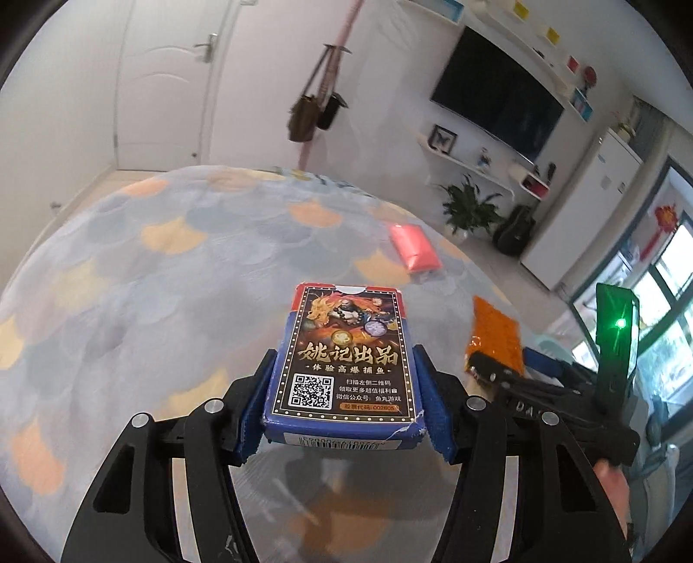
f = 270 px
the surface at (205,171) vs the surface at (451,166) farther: the surface at (451,166)
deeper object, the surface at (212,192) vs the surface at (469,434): the surface at (212,192)
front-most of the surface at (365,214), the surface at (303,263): the surface at (303,263)
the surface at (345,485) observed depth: 12.6 centimetres
